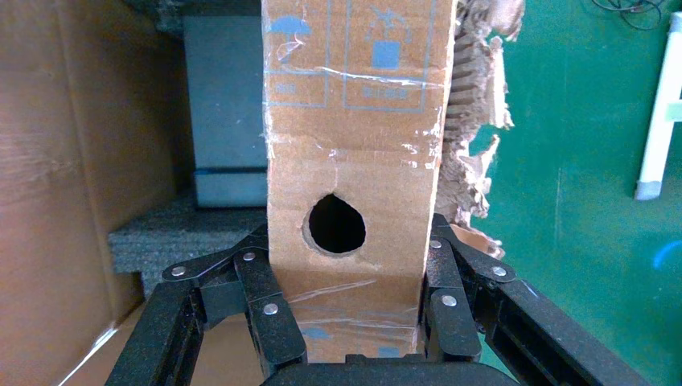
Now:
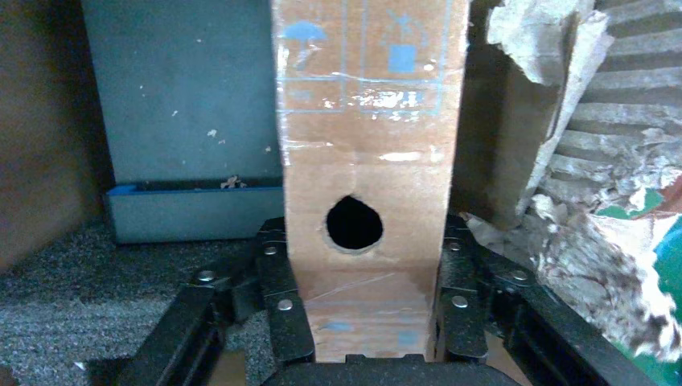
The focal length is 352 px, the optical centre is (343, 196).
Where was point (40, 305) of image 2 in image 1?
[162, 232]
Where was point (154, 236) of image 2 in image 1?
[220, 203]
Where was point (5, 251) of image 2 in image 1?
[133, 205]
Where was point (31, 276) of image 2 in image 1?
[149, 221]
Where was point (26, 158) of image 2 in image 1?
[147, 148]
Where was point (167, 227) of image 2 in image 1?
[229, 197]
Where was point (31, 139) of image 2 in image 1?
[151, 136]
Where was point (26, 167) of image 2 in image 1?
[146, 154]
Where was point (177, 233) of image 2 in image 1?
[235, 201]
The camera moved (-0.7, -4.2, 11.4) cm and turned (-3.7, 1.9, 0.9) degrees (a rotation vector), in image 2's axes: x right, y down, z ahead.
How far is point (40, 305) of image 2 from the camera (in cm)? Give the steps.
Match in image 1: (162, 232)
Lens distortion: small
Without the rotation = (162, 232) rotated by (3.7, -1.9, -0.9) degrees = (148, 213)
Parallax in x = 148 - 40 = 108 px
Pixels from centre = 148 - 343 = -195 px
Depth = (focal length * move right - pixels from centre * move ahead) / parallax = (352 * (-0.7) - (-195) * 11.4) / 108 = (-246.4 - (-2223)) / 108 = 1976.6 / 108 = 18.3 cm
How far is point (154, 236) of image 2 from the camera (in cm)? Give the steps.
Match in image 1: (220, 203)
Lens distortion: small
Without the rotation = (220, 203) rotated by (3.7, -1.9, -0.9) degrees = (207, 182)
Parallax in y = 182 - 236 = -54 px
Pixels from centre = 182 - 196 = -14 px
Depth = (focal length * move down - pixels from centre * move ahead) / parallax = (352 * (-4.2) - (-14) * 11.4) / (-54) = (-1478.4 - (-159.6)) / (-54) = -1318.8 / (-54) = 24.4 cm
